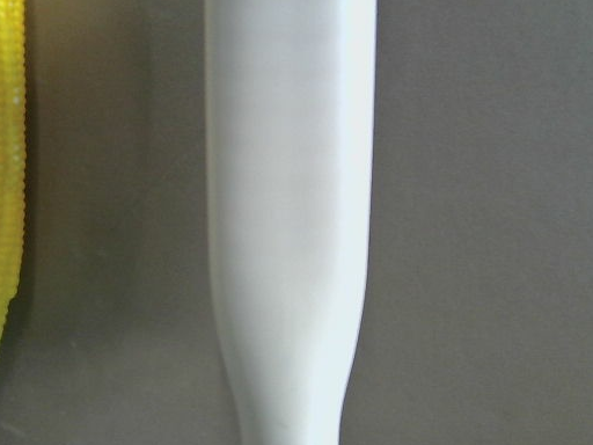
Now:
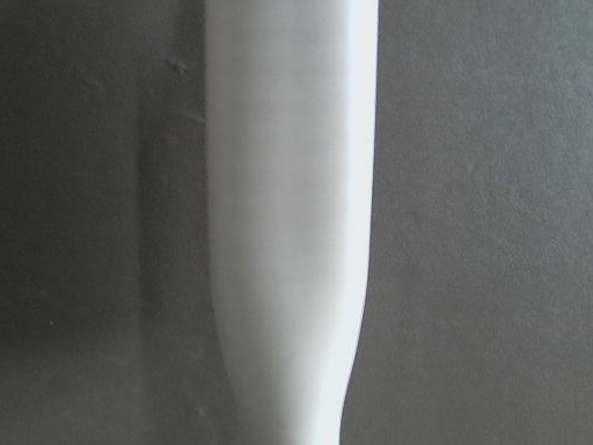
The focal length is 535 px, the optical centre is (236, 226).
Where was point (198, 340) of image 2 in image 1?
[62, 278]
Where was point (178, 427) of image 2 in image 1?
[55, 356]
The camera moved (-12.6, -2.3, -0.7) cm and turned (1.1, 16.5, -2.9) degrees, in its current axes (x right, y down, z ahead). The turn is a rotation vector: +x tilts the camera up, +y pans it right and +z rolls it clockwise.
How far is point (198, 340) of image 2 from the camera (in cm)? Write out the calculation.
Match in image 1: (62, 278)
Lens distortion: small
Corrected for the turn = (62, 278) rotated by (-1.1, -16.5, 2.9) degrees = (-136, 283)
Parallax in x = -136 - 198 = -334 px
Pixels from centre = -136 - 236 = -372 px
Depth = (focal length × move right - pixels from centre × move ahead) / parallax = (535 × (-12.6) - (-372) × (-0.7)) / (-334) = (-6741 - 260.4) / (-334) = -7001.4 / (-334) = 21.0 cm
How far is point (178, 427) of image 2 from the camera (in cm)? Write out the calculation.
Match in image 1: (55, 356)
Lens distortion: small
Corrected for the turn = (55, 356) rotated by (-1.1, -16.5, 2.9) degrees = (-151, 374)
Parallax in x = -151 - 178 = -329 px
Pixels from centre = -151 - 236 = -387 px
Depth = (focal length × move right - pixels from centre × move ahead) / parallax = (535 × (-12.6) - (-387) × (-0.7)) / (-329) = (-6741 - 270.9) / (-329) = -7011.9 / (-329) = 21.3 cm
